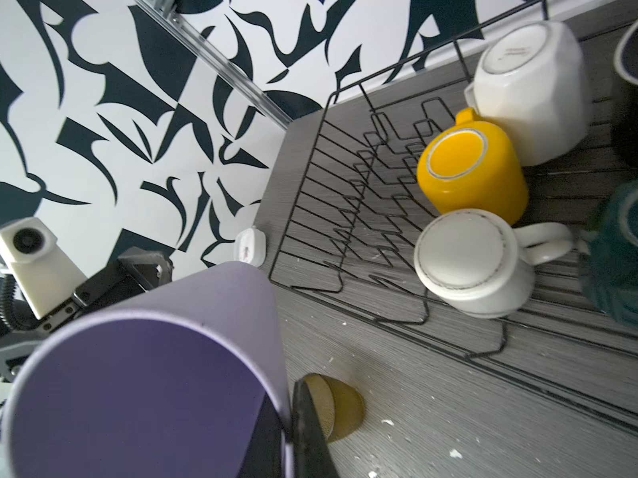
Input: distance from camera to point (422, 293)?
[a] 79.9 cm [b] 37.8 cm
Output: b
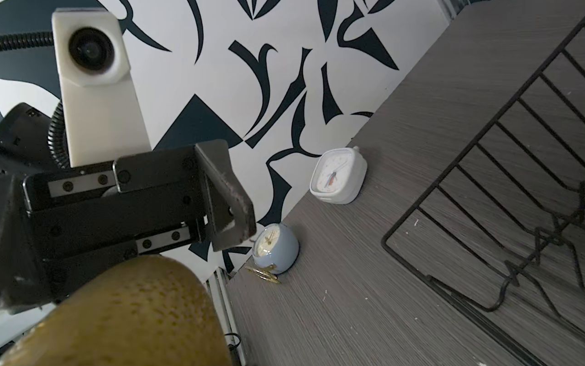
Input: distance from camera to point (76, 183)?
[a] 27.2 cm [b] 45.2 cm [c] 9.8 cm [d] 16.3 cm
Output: d
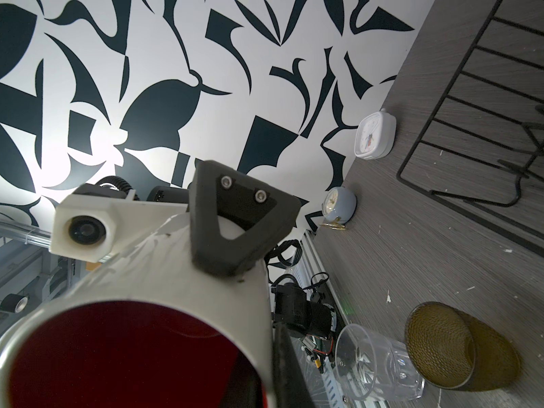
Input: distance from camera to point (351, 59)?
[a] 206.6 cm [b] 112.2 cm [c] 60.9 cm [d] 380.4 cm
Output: c
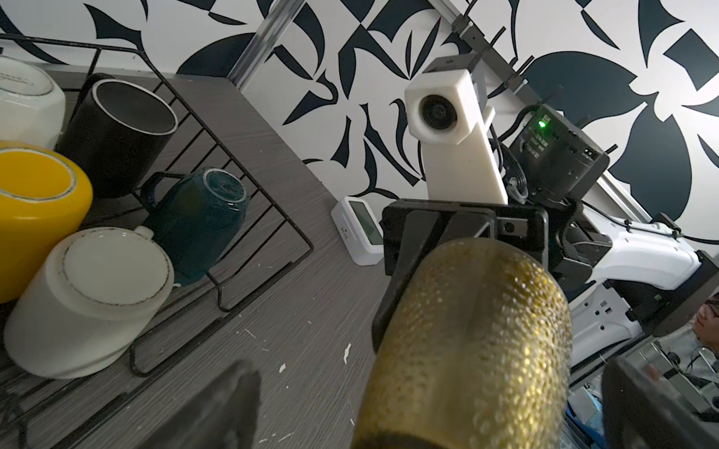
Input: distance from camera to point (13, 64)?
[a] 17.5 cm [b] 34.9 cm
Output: b
